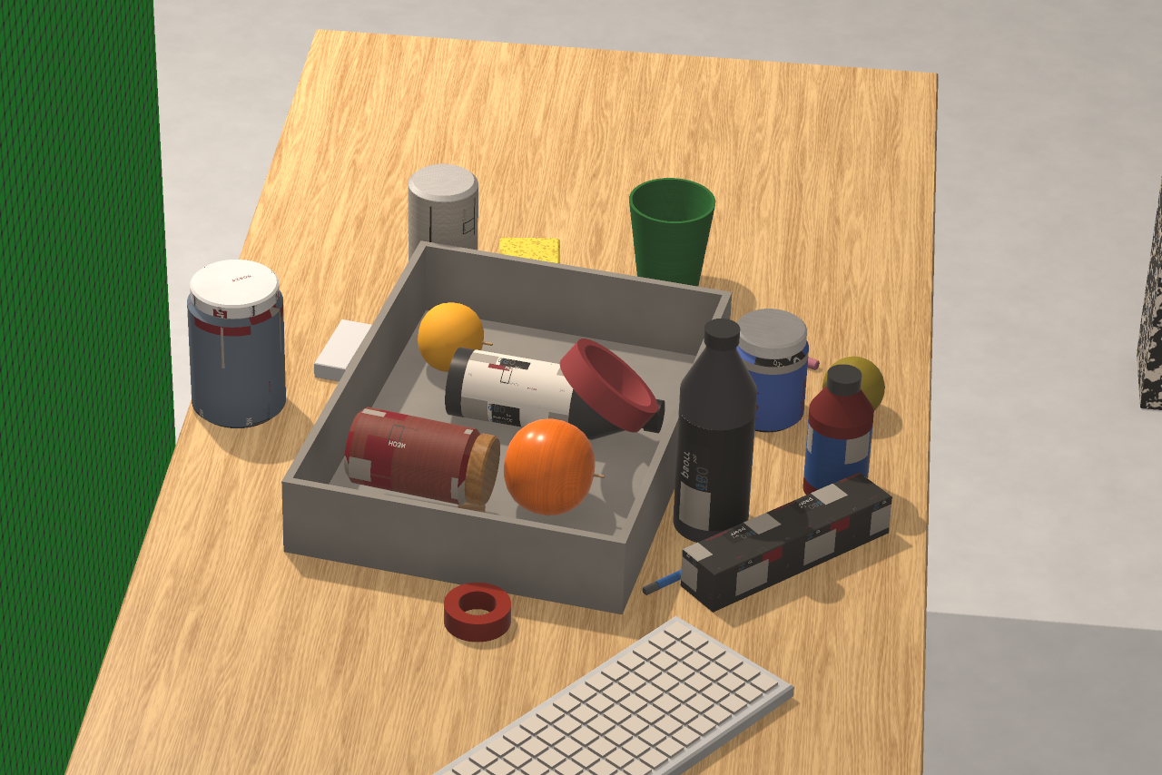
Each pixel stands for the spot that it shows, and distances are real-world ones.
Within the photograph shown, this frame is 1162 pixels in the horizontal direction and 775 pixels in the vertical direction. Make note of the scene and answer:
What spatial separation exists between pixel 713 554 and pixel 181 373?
1.71 meters

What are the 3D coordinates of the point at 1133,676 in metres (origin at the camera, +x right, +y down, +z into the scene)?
(0.646, 0.338, 3.968)

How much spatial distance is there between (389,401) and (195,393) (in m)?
0.18

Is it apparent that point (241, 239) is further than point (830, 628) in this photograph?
Yes

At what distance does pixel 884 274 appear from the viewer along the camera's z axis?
3299mm

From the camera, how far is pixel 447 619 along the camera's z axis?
2.82 m

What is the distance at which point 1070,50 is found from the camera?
5.21 m

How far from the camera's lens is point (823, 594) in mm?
2880

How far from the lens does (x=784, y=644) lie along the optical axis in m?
2.82

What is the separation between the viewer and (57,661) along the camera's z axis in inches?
136.26

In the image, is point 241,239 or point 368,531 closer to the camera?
point 368,531

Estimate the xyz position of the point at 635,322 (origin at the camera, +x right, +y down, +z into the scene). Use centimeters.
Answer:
(5.1, -6.1, 316.5)

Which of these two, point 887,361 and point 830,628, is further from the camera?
point 887,361

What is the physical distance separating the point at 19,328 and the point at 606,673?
74.9 cm

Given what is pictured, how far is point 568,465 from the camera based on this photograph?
2906 mm

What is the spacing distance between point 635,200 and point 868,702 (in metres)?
0.66

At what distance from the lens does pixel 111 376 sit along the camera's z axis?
11.872 feet
